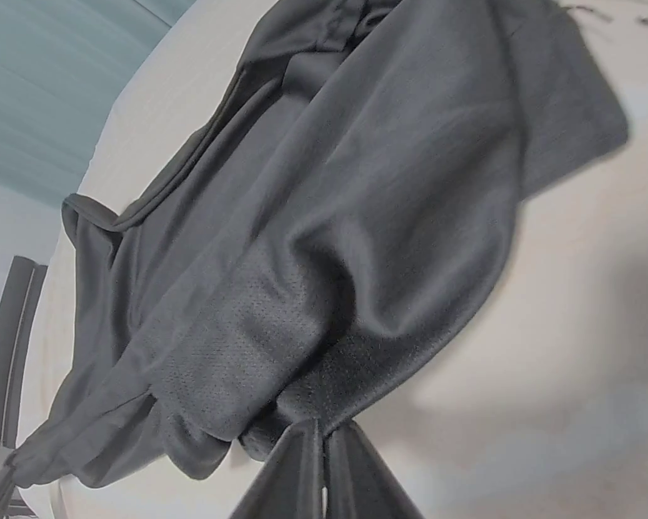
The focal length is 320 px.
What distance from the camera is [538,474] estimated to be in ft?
0.223

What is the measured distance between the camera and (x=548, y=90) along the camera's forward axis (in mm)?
87

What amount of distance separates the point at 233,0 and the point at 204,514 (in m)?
0.671

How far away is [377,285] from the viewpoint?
9.4cm

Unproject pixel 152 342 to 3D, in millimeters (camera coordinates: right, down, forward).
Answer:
(-93, 46, 160)

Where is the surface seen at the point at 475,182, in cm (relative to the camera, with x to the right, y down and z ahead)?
(4.5, -2.2, 9.0)

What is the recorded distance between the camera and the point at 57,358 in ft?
1.252

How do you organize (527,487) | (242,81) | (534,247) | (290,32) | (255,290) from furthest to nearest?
(242,81)
(290,32)
(255,290)
(534,247)
(527,487)

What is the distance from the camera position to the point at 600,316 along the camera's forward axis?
7.2 centimetres

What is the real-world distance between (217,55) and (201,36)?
205mm

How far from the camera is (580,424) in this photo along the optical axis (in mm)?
66

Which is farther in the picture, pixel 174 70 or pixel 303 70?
pixel 174 70

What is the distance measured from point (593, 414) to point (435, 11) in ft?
0.437

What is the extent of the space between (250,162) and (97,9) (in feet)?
5.293

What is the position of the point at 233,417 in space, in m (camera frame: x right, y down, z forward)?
(-0.032, 0.057, 0.107)

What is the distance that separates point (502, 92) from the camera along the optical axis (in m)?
0.086

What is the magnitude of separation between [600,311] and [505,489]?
0.055m

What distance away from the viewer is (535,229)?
90 millimetres

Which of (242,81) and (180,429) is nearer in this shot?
(180,429)

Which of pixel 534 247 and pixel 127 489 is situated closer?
pixel 534 247

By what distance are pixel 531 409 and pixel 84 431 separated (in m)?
0.263

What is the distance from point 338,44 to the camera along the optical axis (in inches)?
6.27

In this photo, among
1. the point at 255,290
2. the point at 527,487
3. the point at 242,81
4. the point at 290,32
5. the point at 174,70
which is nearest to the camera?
the point at 527,487
